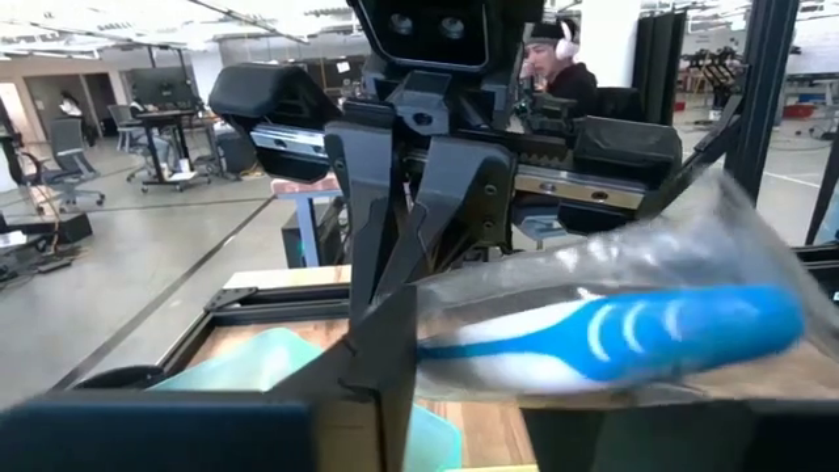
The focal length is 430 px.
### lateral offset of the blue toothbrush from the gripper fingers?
right by 2.0 centimeters

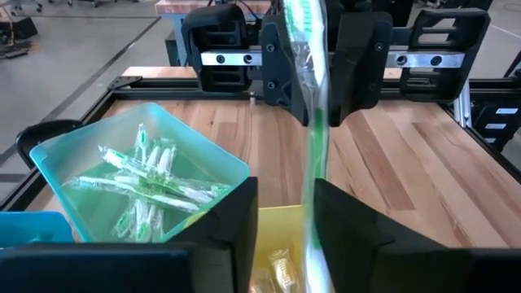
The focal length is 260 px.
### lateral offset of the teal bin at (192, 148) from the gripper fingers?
left by 11.9 centimeters

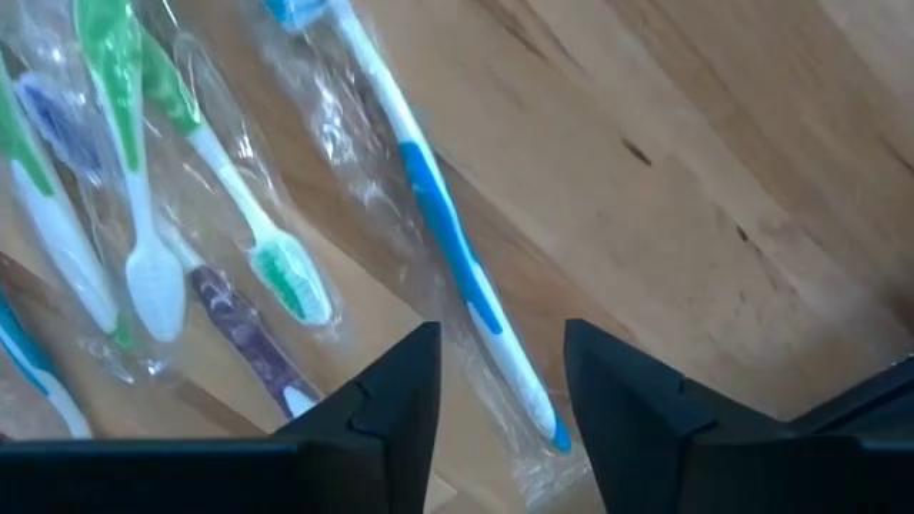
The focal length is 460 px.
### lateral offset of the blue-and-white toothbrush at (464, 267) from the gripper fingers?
left by 1.1 centimeters

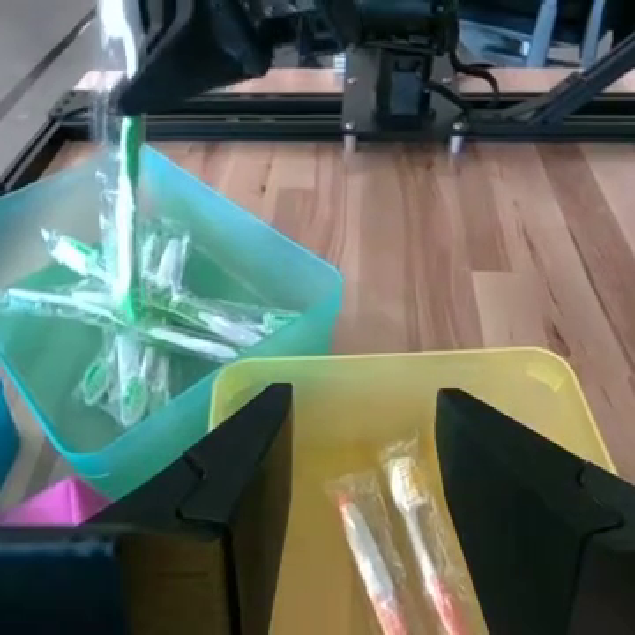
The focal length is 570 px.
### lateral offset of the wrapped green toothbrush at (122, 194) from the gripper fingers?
left by 12.1 centimeters

